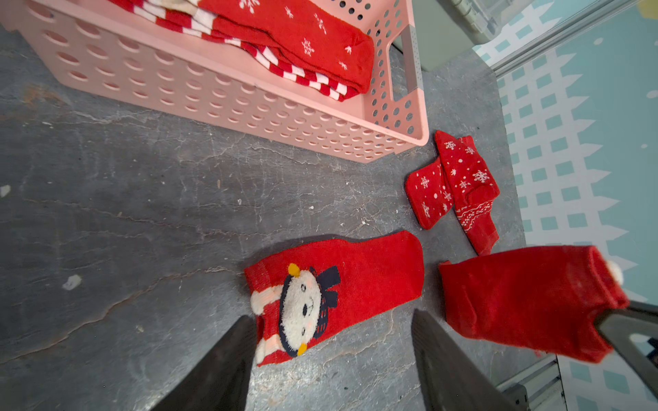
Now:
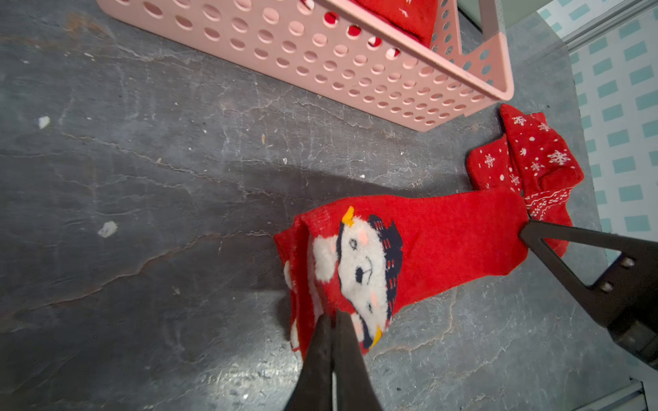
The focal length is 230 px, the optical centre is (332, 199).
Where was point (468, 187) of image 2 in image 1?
[407, 207]
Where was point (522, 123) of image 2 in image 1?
[452, 148]
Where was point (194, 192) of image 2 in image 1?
[155, 239]
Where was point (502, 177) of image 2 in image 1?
[435, 195]
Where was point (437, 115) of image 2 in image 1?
[373, 153]
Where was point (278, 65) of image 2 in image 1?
[230, 121]
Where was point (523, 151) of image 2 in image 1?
[453, 172]
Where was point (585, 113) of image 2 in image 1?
[510, 131]
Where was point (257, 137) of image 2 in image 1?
[213, 183]
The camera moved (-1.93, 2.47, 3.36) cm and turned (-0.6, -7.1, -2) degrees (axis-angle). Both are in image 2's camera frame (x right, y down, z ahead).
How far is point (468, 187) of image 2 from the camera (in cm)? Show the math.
In image 1: (407, 207)
Lens distortion: small
Without the rotation = (407, 207) rotated by (0.6, 7.1, 2) degrees = (440, 208)
Parallax in x = 440 - 468 = -28 px
Pixels from centre = 440 - 332 = 108 px
Depth = (focal length * move right - pixels from centre * move ahead) / parallax = (230 * (-1.93) - 108 * 3.36) / (-28) = (-443.9 - 362.88) / (-28) = -806.78 / (-28) = 28.8 cm
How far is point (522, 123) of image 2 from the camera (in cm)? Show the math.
In image 1: (452, 148)
Lens distortion: small
Without the rotation = (452, 148) rotated by (0.6, 7.1, 2) degrees = (493, 146)
Parallax in x = 493 - 522 = -29 px
Pixels from centre = 493 - 332 = 161 px
Depth = (focal length * move right - pixels from centre * move ahead) / parallax = (230 * (-1.93) - 161 * 3.36) / (-29) = (-443.9 - 540.96) / (-29) = -984.86 / (-29) = 34.0 cm
